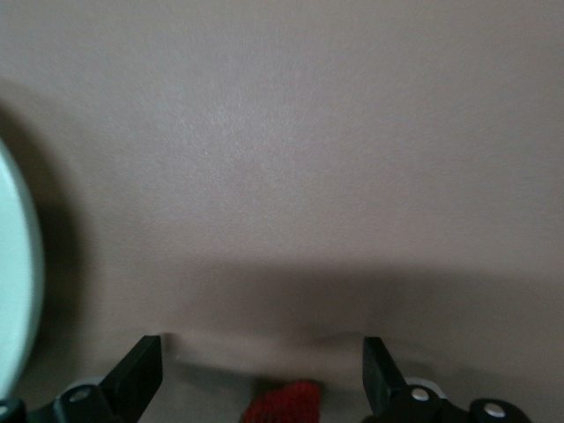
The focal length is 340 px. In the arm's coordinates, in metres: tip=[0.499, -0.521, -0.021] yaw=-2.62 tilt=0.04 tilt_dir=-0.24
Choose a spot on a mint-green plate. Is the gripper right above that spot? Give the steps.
Mint-green plate: pixel (20, 242)
Where the gripper would land: (263, 344)
Offset right in the image: about -0.085 m
Offset up in the image: about 0.056 m
Image right, in the arm's axes = (cos(yaw), sin(yaw)) = (cos(-2.62), sin(-2.62)) = (-0.867, -0.498)
Image up, in the arm's axes = (-sin(yaw), cos(yaw)) = (0.498, -0.867)
Move = offset right * image right + offset up * image up = -0.085 * (-0.867, -0.498) + 0.056 * (0.498, -0.867) = (0.102, -0.006) m
New position = tip + move = (0.499, -0.521) + (0.102, -0.006) = (0.601, -0.527) m
Length of the move = sqrt(0.102^2 + (-0.006)^2) = 0.102 m
Lined up (within 0.02 m)? 0.102 >= 0.02, so no
